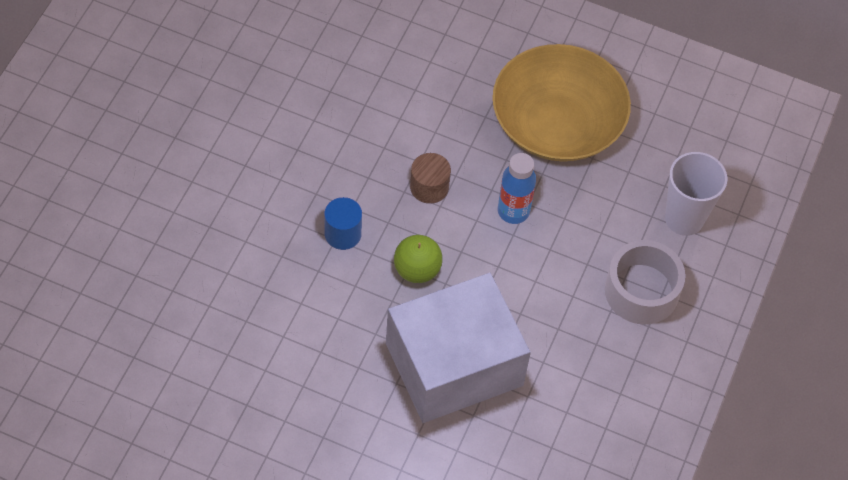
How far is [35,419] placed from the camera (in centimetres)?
217.2

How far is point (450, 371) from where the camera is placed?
2126 mm

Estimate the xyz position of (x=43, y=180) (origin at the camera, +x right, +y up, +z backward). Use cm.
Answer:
(-48.6, 7.6, -233.8)

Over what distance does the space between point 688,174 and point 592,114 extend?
176 mm

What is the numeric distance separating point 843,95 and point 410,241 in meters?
1.602

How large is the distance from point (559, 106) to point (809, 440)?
107.3 cm

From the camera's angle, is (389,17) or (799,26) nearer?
(389,17)

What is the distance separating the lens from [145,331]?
223.7 cm

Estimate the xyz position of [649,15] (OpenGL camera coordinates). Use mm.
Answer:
(451, 449, -3667)

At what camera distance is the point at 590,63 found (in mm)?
2420

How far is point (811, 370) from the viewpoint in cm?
328.5

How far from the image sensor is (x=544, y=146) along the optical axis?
239.3 cm

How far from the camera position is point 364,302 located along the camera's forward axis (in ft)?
7.451

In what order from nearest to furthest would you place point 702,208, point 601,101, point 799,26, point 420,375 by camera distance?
point 420,375 → point 702,208 → point 601,101 → point 799,26

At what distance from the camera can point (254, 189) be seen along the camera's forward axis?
2.346 meters

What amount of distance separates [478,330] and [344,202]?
258mm

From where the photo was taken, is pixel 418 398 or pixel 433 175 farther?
pixel 433 175
